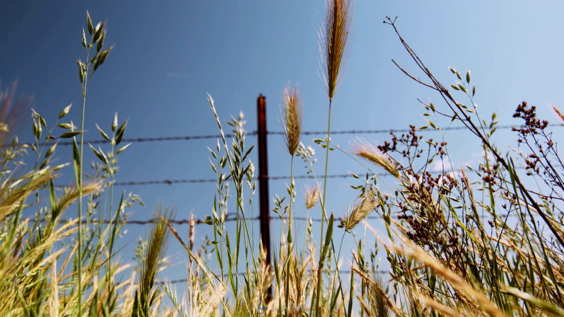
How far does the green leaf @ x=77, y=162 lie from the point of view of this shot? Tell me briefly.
Roughly 573 mm.
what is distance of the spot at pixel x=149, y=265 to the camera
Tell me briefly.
672 mm or so.
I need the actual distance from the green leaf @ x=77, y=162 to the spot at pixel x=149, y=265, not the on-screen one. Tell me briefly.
Looks like 203 mm.
